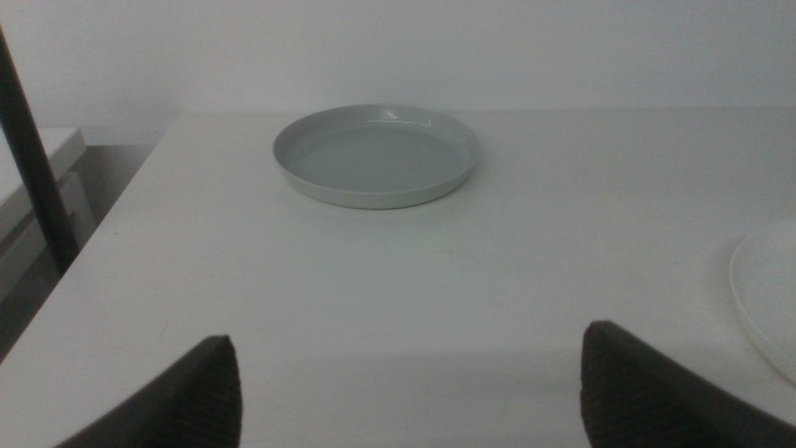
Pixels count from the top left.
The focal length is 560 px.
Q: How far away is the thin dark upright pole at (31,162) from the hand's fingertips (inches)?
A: 14.1 inches
